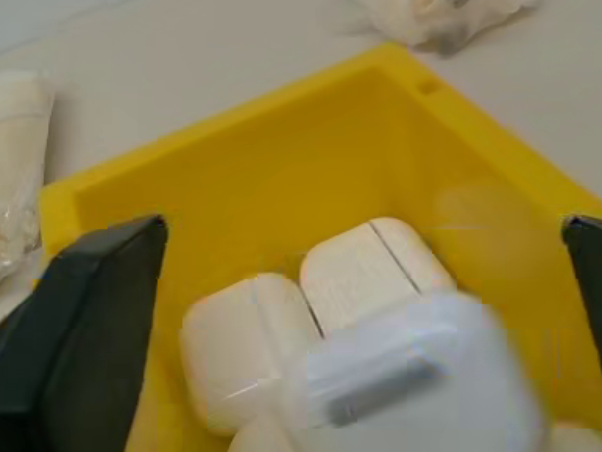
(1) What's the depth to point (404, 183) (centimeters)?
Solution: 18.9 cm
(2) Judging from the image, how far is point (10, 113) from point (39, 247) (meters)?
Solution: 0.099 m
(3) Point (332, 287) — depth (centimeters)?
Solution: 19.1 cm
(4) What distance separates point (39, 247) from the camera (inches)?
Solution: 10.8 in
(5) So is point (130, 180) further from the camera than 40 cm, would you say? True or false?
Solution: False
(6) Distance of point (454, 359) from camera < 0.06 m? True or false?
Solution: False
